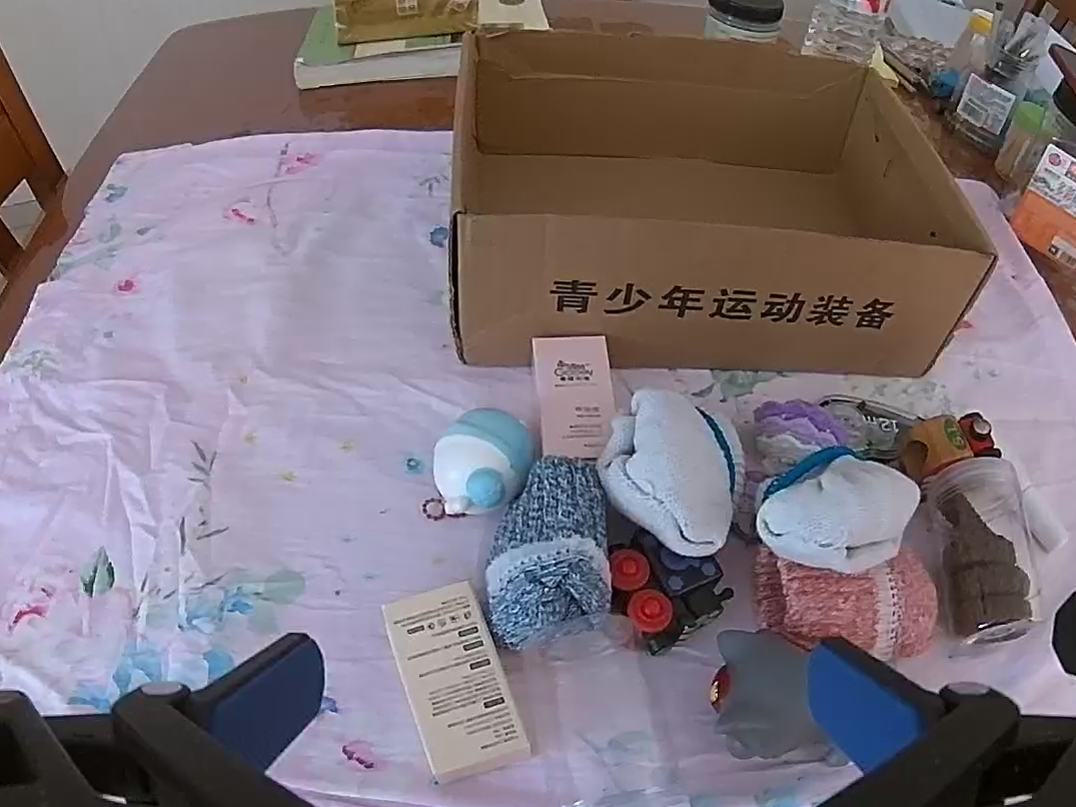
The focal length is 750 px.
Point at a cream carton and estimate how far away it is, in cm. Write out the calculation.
Location: (456, 679)
Opposite edges: (407, 697), (502, 666)
Apparent size = sqrt((502 - 407)^2 + (697 - 666)^2) = 100 px
True size: about 4.1 cm
Depth = focal length * true size / apparent size = 750 * 4.1 / 100 = 30.7 cm
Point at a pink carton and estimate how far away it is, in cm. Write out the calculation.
Location: (572, 393)
Opposite edges: (536, 401), (615, 394)
Apparent size = sqrt((615 - 536)^2 + (401 - 394)^2) = 79 px
True size: about 3.9 cm
Depth = focal length * true size / apparent size = 750 * 3.9 / 79 = 37.0 cm
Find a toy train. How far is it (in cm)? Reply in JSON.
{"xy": [672, 589], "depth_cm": 31.5}
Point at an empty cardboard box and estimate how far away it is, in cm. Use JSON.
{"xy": [717, 293], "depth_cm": 36.6}
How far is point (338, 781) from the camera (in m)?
0.282
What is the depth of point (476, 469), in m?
0.328
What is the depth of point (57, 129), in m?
1.345
